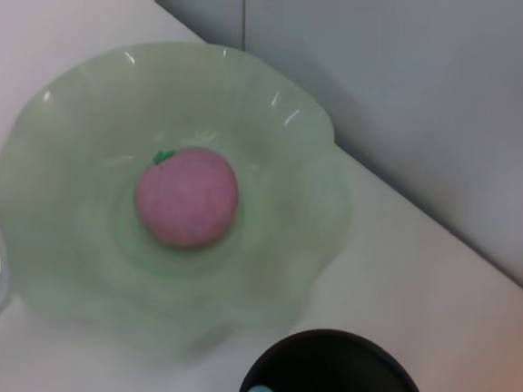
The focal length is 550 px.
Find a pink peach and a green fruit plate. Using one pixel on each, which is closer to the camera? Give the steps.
Pink peach: at (185, 196), depth ≈ 33.2 cm
Green fruit plate: at (291, 146), depth ≈ 38.8 cm
Depths: 33.2 < 38.8
Closer to the camera: pink peach
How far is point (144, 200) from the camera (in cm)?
34.2
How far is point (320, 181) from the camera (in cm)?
37.7
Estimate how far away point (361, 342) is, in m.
0.25
